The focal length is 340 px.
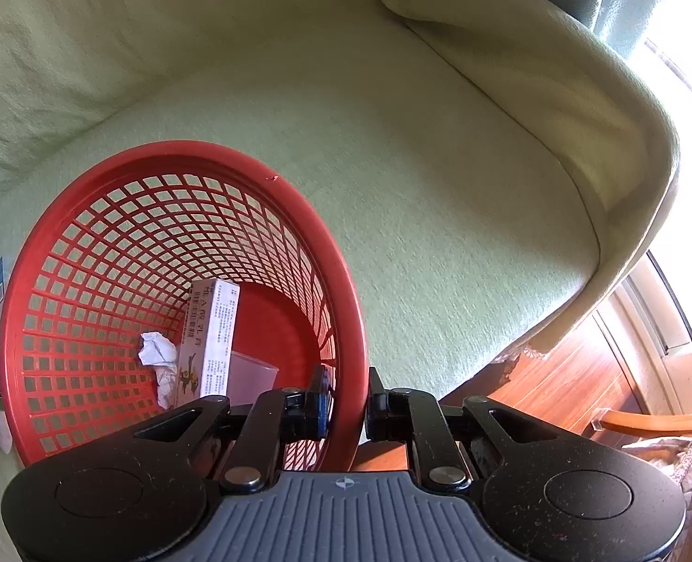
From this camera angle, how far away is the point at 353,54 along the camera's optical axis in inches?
17.44

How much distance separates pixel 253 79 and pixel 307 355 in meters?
0.387

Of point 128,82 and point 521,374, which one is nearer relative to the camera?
point 128,82

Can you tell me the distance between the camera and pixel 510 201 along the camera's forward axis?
36.1cm

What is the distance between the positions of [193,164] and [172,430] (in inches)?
4.11

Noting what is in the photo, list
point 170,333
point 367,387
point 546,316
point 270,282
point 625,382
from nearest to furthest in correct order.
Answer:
point 367,387 < point 170,333 < point 270,282 < point 546,316 < point 625,382

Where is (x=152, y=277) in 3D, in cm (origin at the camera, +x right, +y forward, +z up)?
(-13.2, 21.3, 0.3)

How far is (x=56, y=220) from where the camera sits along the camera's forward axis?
12.3 centimetres

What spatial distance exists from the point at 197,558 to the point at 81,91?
22.20 inches

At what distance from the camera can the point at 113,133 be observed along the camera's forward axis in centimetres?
40.5

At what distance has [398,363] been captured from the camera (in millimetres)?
309

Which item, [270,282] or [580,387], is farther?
[580,387]

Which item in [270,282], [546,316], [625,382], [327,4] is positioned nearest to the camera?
[270,282]

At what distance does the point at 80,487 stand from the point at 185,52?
1.868ft

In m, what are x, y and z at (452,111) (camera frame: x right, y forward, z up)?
(0.139, 0.403, 0.221)

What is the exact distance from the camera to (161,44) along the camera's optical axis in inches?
14.51

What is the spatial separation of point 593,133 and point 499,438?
0.420 meters

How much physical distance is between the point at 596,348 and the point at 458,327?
0.651 m

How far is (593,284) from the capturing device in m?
0.374

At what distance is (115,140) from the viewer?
400mm

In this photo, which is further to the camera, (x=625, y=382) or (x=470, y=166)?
(x=625, y=382)

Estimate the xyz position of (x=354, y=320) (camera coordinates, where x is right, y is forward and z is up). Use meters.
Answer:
(0.003, 0.111, -0.013)

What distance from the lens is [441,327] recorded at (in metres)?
0.318
